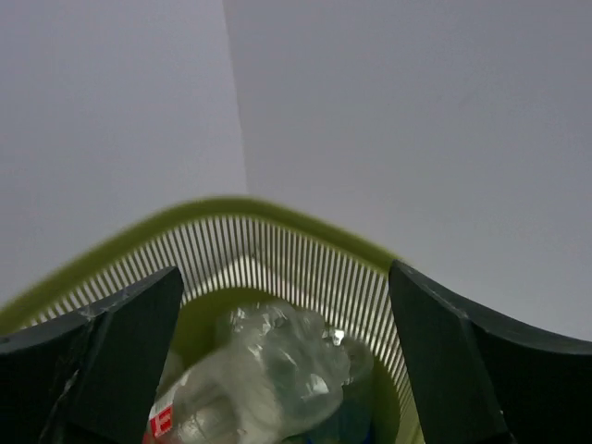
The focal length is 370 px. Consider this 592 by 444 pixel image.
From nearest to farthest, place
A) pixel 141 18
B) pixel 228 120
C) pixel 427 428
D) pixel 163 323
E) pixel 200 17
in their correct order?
1. pixel 427 428
2. pixel 163 323
3. pixel 141 18
4. pixel 200 17
5. pixel 228 120

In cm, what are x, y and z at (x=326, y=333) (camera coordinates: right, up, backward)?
(2.3, -9.0, -30.1)

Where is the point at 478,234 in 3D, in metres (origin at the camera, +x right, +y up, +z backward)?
(0.204, -0.011, -0.411)

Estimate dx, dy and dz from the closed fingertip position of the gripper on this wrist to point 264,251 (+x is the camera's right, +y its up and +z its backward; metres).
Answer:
(-0.024, -0.004, -0.173)

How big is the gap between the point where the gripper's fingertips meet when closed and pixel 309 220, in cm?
14.0

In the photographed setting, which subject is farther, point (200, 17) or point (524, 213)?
point (200, 17)

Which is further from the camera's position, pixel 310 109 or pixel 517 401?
pixel 310 109

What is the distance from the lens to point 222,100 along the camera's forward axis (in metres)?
0.541

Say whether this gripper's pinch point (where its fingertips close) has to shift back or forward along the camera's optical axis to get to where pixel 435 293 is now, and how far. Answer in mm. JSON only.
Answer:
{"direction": "back", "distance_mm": 43}

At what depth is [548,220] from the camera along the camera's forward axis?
0.353 m

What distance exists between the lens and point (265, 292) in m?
0.343

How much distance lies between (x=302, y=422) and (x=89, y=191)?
0.376 meters

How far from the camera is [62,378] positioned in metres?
0.075

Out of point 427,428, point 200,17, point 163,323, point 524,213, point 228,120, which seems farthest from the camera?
point 228,120

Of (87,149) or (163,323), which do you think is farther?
(87,149)

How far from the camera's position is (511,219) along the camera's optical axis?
1.240 feet

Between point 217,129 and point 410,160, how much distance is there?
29.3 centimetres

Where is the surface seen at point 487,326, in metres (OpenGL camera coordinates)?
(0.042, -0.023, -0.081)

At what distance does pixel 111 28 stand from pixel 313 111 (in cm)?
25.2

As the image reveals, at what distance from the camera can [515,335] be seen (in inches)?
2.92

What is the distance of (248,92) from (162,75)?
5.48 inches

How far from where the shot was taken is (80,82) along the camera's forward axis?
1.292 feet

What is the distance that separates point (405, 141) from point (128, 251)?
0.313 m

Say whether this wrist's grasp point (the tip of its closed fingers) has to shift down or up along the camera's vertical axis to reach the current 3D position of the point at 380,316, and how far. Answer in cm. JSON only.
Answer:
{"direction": "down", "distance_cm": 4.9}

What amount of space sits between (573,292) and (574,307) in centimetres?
1.9

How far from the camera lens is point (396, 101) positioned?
403 mm

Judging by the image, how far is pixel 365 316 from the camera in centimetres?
28.2
